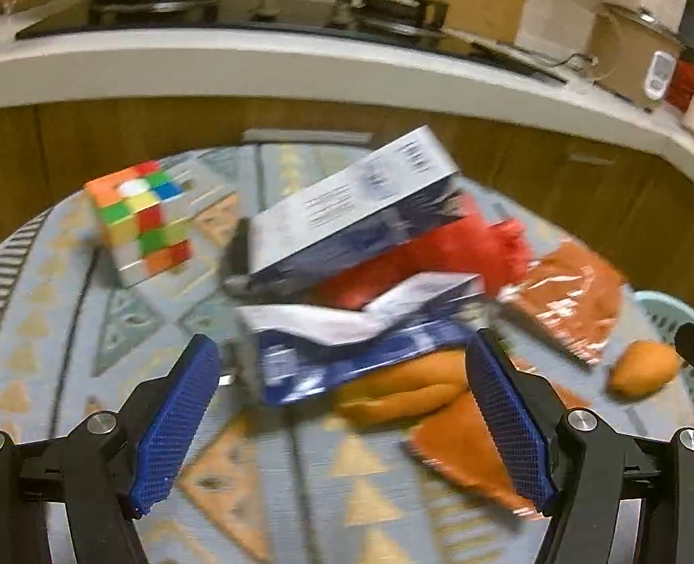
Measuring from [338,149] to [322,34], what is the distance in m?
0.15

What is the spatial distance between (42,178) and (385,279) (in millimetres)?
387

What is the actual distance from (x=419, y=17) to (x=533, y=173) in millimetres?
347

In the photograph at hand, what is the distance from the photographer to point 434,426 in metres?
0.21

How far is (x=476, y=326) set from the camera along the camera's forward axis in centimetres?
22.8

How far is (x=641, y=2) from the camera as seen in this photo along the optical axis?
0.80 metres

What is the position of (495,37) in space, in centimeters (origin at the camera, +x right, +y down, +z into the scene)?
(41.8, -66.4, 94.9)

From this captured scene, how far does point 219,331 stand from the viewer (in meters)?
0.24

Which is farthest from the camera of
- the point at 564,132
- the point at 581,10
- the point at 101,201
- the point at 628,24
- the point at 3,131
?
the point at 581,10

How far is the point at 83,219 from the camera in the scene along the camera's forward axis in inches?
11.27

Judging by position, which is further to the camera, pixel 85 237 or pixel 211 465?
pixel 85 237

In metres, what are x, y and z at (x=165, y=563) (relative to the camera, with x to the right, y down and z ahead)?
(-0.080, 0.130, 0.142)

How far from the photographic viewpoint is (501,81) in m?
0.46

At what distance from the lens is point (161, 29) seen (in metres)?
0.35

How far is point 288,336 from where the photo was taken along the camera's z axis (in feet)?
0.60

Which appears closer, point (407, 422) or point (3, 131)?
point (407, 422)

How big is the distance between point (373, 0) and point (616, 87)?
65.6 centimetres

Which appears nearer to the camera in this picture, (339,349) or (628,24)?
(339,349)

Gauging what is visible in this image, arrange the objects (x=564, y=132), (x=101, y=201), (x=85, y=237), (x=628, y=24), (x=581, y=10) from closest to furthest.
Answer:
1. (x=101, y=201)
2. (x=85, y=237)
3. (x=564, y=132)
4. (x=628, y=24)
5. (x=581, y=10)

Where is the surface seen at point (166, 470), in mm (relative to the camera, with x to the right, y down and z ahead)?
(-38, 41, 76)

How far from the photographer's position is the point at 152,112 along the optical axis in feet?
1.16

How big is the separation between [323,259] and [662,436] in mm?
279

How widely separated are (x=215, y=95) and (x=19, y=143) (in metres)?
0.23
